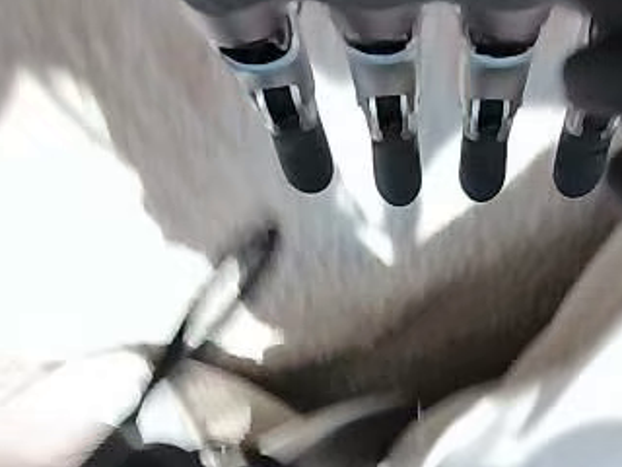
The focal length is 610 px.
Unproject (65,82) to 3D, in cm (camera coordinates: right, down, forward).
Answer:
(-10.2, -6.1, 29.5)

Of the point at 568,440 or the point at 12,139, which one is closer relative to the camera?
the point at 568,440

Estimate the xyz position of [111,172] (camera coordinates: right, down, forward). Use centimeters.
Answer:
(-9.2, -2.6, 31.9)

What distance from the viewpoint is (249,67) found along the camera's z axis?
0.461 feet

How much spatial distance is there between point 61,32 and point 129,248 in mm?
106

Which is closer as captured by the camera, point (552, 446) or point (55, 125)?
point (552, 446)

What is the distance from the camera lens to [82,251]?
35.0 centimetres

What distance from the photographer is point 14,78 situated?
0.980 feet

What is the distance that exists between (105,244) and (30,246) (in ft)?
0.14

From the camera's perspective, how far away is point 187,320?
361 mm

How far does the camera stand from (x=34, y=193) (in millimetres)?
335

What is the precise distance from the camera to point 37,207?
13.35 inches

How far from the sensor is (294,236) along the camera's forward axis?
1.040 ft

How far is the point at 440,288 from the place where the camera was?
318 millimetres

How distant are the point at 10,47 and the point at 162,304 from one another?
0.14 meters

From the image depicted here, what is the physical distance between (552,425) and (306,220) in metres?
0.15

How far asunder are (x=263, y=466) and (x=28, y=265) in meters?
0.19

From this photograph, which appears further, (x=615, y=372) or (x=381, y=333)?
(x=381, y=333)

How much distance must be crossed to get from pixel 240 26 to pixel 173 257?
9.14 inches

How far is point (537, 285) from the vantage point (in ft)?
1.00

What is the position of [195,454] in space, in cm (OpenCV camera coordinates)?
(-3.4, 6.5, 17.8)
